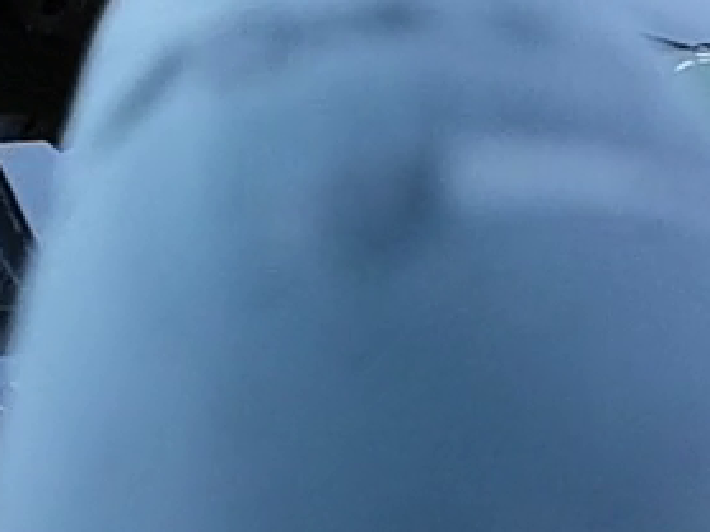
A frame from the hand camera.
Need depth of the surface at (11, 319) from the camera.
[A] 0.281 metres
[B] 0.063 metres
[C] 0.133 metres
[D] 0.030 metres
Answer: C
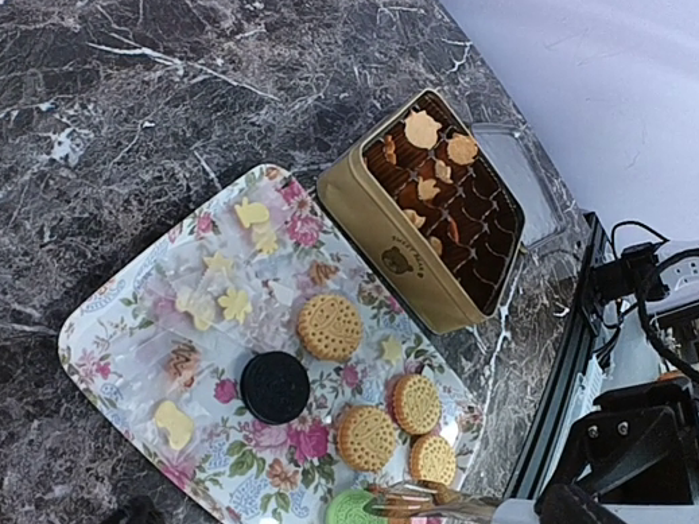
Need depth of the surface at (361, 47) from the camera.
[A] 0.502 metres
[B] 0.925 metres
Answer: A
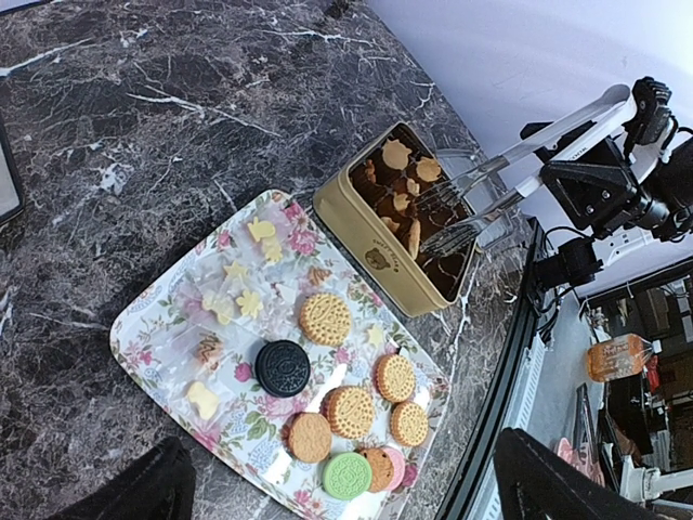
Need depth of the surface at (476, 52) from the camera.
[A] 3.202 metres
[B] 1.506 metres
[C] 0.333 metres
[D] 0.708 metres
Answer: D
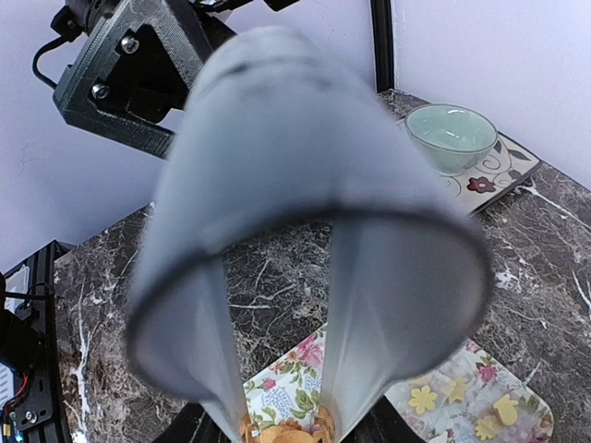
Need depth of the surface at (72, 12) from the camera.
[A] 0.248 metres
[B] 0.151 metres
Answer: B
